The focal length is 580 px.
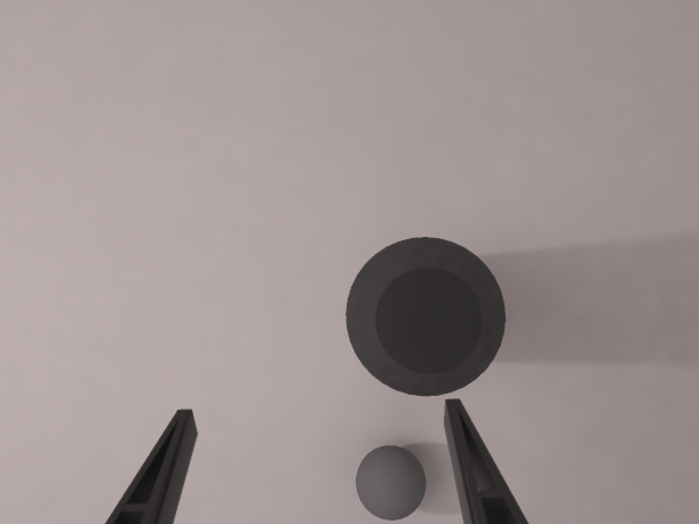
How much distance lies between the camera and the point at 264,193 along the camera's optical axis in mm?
372

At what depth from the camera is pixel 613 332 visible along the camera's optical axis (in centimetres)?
34.2

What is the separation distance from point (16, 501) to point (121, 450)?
0.256ft

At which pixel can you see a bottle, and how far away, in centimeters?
[426, 316], 16.5 centimeters

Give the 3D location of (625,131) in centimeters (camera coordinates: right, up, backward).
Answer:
(16.6, 7.9, -35.0)

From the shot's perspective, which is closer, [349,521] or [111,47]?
[349,521]

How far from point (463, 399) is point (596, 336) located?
8.7cm

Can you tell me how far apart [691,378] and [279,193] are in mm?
269

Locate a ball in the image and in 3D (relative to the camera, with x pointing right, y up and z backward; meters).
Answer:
(390, 483), at (0.022, -0.119, -0.312)

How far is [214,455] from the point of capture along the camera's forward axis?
1.193 feet

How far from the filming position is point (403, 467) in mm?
317

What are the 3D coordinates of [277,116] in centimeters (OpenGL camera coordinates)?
(-4.6, 9.4, -37.5)

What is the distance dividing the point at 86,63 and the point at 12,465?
0.269m

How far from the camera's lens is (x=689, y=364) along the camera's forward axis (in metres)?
0.337

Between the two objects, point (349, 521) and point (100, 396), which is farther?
point (100, 396)

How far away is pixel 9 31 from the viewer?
40.0 cm

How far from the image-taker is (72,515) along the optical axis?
0.371 meters

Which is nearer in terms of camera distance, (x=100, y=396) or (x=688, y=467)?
(x=688, y=467)

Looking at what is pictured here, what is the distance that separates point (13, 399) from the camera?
1.250 feet
